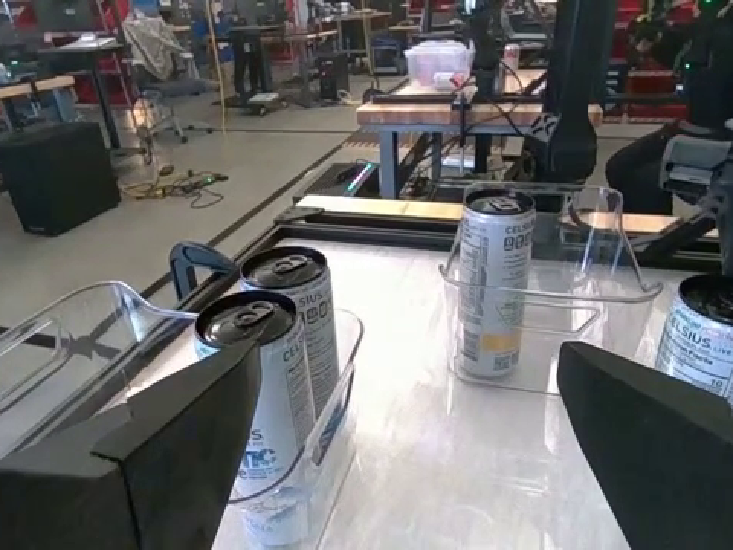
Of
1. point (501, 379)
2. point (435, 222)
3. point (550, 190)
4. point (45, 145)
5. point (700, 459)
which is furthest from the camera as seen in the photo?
point (45, 145)

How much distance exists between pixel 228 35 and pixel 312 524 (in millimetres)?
5490

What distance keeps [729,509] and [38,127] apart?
423.4 cm

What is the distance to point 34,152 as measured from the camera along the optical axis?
10.057 ft

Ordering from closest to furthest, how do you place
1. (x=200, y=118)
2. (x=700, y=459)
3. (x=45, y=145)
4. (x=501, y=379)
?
(x=700, y=459) < (x=501, y=379) < (x=45, y=145) < (x=200, y=118)

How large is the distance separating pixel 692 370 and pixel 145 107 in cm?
515.8

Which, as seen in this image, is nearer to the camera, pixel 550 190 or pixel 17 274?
pixel 550 190

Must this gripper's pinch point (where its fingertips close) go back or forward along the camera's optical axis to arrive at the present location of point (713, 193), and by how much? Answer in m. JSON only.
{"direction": "forward", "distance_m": 0.185}

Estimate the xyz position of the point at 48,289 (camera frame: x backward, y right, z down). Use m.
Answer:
(-2.626, -1.692, 0.077)

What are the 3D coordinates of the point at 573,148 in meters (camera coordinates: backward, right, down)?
(-0.555, 0.234, -0.142)

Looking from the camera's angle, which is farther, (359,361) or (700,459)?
(359,361)

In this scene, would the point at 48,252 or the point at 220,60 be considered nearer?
the point at 48,252

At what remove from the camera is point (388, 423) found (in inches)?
16.09

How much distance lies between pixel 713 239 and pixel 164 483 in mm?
740

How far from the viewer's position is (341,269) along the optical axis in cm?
65.6

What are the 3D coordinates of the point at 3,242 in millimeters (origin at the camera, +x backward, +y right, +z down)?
(-3219, -2362, -214)

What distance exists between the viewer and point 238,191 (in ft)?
12.407

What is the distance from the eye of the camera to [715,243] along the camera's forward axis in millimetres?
625

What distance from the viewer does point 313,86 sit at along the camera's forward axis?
210.53 inches

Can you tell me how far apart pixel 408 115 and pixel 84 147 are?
2676 millimetres

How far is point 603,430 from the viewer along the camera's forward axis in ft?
0.294

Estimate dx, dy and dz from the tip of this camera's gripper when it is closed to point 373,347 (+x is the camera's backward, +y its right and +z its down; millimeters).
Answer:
(-392, -4, 53)

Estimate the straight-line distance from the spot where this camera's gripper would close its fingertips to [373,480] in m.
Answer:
0.283

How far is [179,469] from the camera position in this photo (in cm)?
7.1

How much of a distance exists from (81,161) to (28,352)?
139.56 inches

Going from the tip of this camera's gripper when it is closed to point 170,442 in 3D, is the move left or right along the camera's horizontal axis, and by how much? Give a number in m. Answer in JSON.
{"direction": "left", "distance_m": 0.038}

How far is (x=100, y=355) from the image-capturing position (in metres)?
0.453
